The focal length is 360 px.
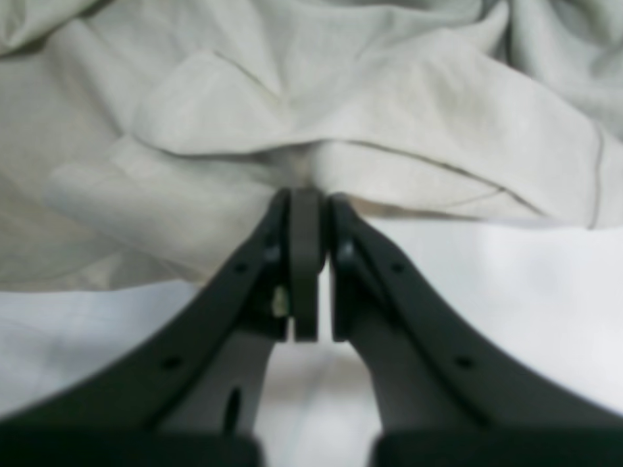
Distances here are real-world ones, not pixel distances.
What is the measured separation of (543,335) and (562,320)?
1.2cm

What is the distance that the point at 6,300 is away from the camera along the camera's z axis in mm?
246

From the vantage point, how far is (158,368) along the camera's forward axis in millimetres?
57

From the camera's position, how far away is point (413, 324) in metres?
0.066

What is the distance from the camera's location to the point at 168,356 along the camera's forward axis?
0.195 ft

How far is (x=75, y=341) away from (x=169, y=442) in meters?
0.239

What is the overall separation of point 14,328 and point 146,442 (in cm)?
27.4

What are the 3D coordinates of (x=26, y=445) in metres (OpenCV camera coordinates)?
(-0.031, 0.023, 0.040)

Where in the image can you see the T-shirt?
(360, 107)

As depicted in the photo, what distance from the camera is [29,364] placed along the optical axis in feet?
0.782

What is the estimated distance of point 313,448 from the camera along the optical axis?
19.1 centimetres

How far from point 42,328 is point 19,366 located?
3.0 centimetres

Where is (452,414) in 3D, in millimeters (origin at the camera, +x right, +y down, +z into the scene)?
(21, 28, 54)

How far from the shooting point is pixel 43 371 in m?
0.236

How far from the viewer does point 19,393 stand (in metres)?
0.238
